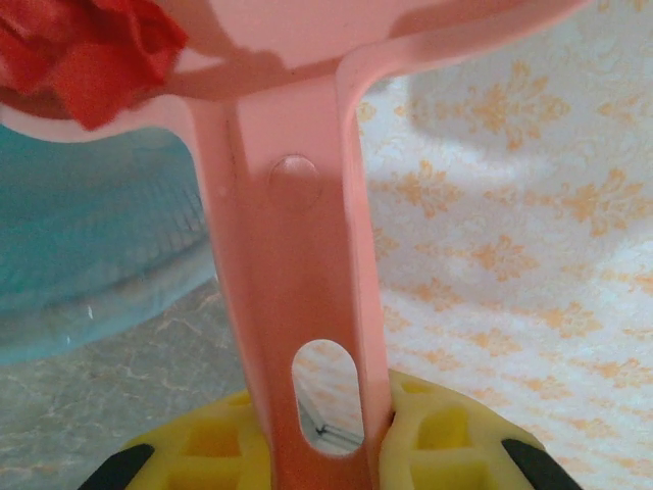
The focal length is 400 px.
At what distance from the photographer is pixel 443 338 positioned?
0.481 metres

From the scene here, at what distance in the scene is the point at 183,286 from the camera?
108mm

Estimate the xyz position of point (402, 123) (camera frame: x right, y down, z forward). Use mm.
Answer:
(59, -89, 291)

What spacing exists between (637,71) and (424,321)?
0.318m

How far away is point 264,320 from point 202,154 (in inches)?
1.23

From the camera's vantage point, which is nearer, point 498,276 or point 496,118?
point 496,118

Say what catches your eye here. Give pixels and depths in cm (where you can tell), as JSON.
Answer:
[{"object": "dustpan handle", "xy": [296, 265], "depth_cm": 7.1}, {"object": "red paper scrap", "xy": [87, 51]}]

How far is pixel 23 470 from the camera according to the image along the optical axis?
13.87 inches

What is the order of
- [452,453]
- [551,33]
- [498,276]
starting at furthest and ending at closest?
1. [498,276]
2. [551,33]
3. [452,453]

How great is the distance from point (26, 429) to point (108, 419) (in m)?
0.083

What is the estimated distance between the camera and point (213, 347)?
1.813 feet

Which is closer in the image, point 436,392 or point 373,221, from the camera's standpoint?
point 436,392

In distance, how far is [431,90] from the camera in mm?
264

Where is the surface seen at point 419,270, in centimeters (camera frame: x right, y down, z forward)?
(9.9, 2.4, 40.6)

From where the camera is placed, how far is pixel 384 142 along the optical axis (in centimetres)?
31.0

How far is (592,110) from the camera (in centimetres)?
23.4

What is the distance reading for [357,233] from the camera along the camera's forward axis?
6.3 centimetres

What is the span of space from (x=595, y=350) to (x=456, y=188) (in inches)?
9.06
